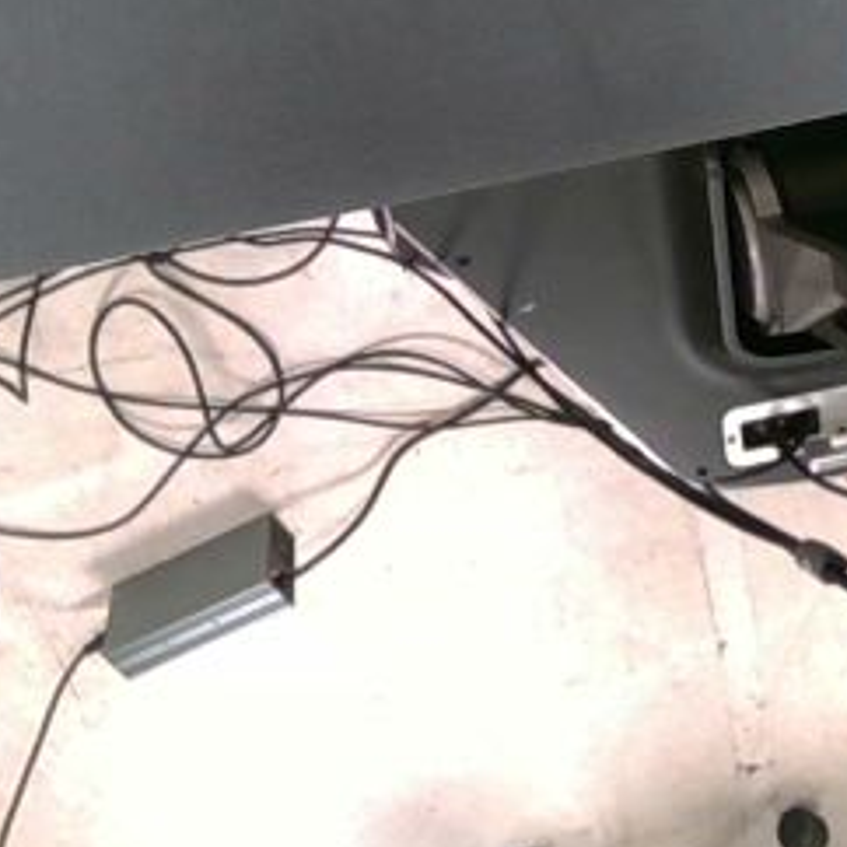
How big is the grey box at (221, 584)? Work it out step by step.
True span: about 22.7 cm
Edge pixels: (105, 637), (293, 552)
Span in the image = sqrt((293 - 105)^2 + (637 - 552)^2) = 206 px
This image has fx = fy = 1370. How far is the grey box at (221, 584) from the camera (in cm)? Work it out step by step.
Distance from the camera = focal length * true span / span in the image = 1370 * 22.7 / 206 = 151.0 cm
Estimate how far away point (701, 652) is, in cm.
160.9
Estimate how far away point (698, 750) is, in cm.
171.1
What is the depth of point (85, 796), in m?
1.659
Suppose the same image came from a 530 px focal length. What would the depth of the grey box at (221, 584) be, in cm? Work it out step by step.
Distance from the camera = focal length * true span / span in the image = 530 * 22.7 / 206 = 58.4 cm
